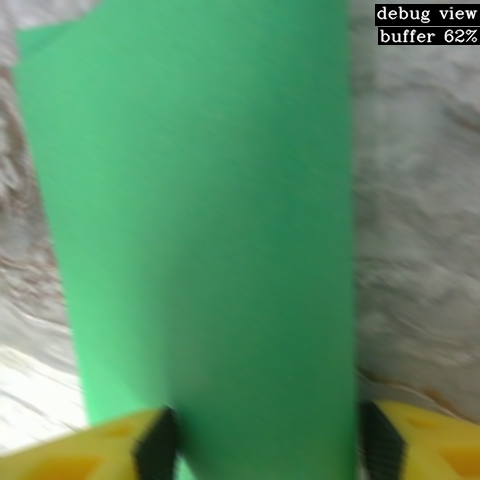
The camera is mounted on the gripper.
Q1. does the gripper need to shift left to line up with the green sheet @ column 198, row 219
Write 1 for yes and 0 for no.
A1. 1

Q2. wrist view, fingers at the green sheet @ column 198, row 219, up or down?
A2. Up, in the image.

